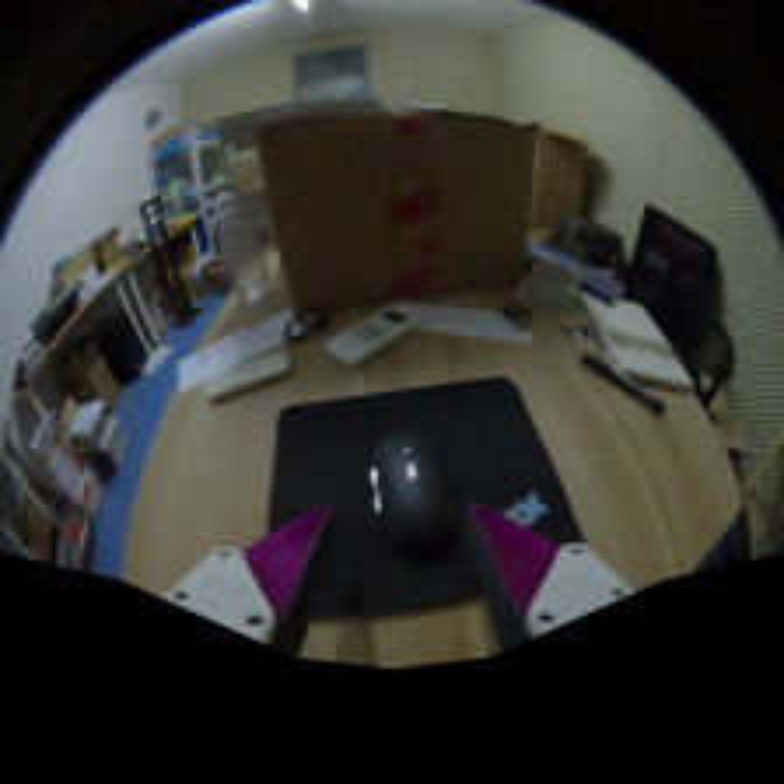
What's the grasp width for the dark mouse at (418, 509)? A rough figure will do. 6 centimeters or so.
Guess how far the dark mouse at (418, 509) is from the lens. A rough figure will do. It's 20 centimeters away.
